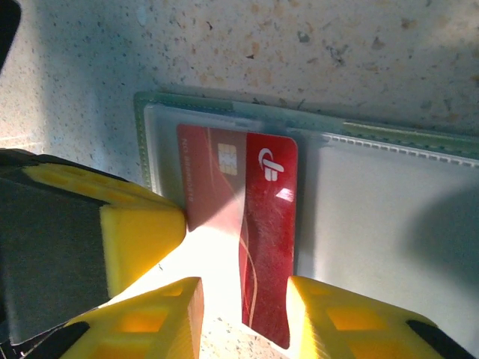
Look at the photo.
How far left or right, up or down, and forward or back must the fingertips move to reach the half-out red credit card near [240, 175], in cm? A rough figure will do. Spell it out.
Left by zero centimetres, up by three centimetres and forward by three centimetres.
